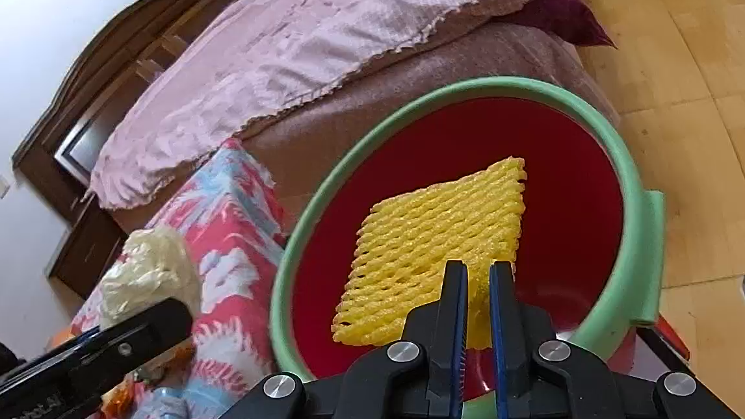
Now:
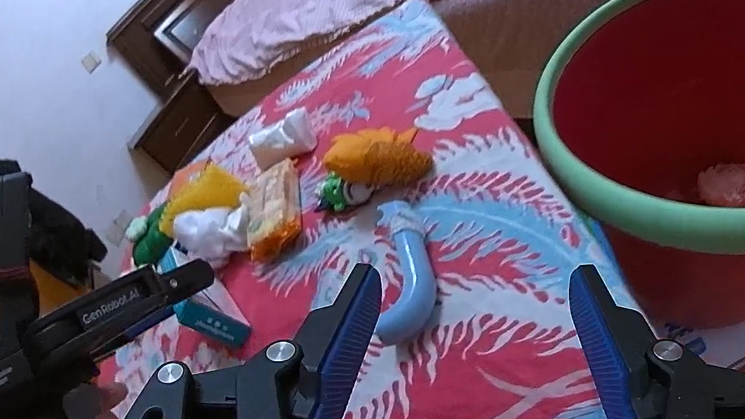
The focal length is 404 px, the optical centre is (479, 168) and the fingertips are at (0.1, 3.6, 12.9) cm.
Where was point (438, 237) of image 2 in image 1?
[195, 416]
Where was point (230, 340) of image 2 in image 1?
out of view
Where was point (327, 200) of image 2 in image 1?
[140, 373]
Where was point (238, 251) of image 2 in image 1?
[101, 409]
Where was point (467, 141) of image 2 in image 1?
[214, 328]
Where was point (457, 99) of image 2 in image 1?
[217, 279]
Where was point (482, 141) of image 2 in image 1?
[221, 329]
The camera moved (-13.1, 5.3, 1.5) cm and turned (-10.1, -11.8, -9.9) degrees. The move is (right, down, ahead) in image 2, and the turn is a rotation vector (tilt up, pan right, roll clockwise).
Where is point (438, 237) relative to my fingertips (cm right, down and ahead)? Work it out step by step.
Same point in image 1: (195, 416)
Lens distortion: too large to triangulate
Estimated depth ≈ 20.1 cm
Right of the camera = (x - centre x) × depth / focal length = (438 - 479) × 20.1 / 404 = -2.0 cm
Down from the camera = (y - centre y) × depth / focal length = (237 - 168) × 20.1 / 404 = 3.4 cm
Offset = (right, down, depth) - fingertips = (-2.0, 3.4, 20.1) - (0.1, 3.6, 12.9) = (-2.1, -0.2, 7.2) cm
Between the fingers? no
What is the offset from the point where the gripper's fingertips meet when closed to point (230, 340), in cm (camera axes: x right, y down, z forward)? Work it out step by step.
Same point in image 1: out of view, so can't triangulate
Estimated depth ≈ 20.3 cm
Right of the camera ≈ -15.8 cm
Down from the camera ≈ 10.9 cm
Offset = (right, down, depth) - fingertips = (-15.8, 10.9, 20.3) - (0.1, 3.6, 12.9) = (-15.9, 7.3, 7.4) cm
Between the fingers? no
